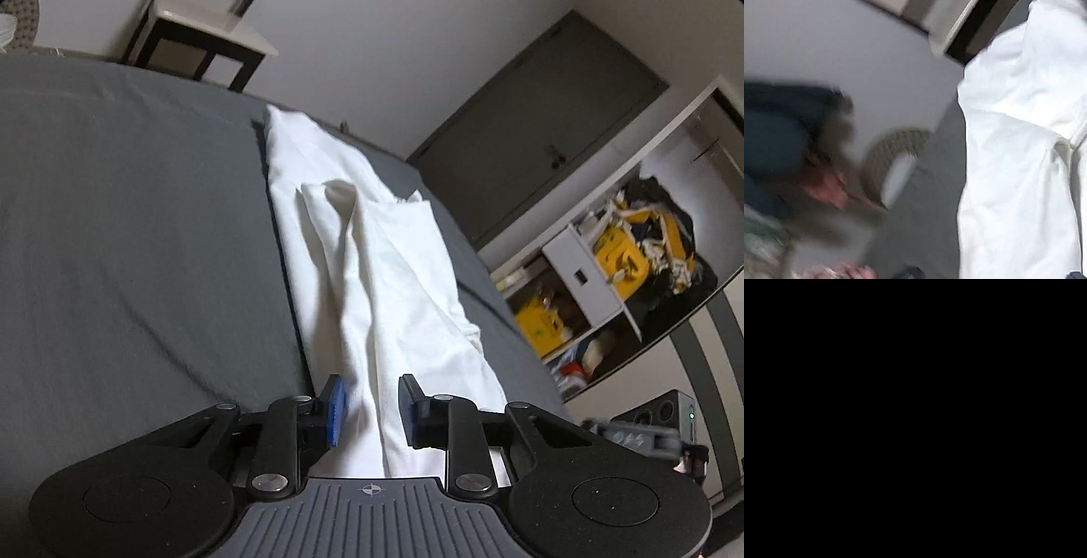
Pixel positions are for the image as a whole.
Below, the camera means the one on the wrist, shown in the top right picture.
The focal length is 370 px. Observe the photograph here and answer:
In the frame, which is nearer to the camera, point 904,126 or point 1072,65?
point 1072,65

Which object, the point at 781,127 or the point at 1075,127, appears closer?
the point at 1075,127

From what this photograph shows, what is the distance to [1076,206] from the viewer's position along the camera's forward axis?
24.6cm

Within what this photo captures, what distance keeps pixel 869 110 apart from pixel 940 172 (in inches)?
48.95

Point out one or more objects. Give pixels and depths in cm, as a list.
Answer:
- garment (1083, 171): 25.6 cm

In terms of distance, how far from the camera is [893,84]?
1704 mm

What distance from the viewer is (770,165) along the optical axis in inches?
53.23

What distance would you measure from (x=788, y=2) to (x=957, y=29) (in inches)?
32.52

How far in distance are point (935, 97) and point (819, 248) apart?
88.2 centimetres

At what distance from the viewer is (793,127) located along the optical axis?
148.3 centimetres

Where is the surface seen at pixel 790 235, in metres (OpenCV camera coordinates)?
(-0.585, 0.410, 1.585)

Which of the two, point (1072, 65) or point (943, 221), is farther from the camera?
point (943, 221)

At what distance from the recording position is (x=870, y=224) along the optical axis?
76.40 inches

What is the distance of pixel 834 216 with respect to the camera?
1848 mm

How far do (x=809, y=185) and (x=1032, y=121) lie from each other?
1325 mm

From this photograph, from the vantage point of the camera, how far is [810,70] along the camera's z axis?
64.12 inches

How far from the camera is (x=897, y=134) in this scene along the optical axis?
181.0 centimetres

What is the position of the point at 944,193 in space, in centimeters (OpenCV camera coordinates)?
(4.0, 7.5, 50.7)
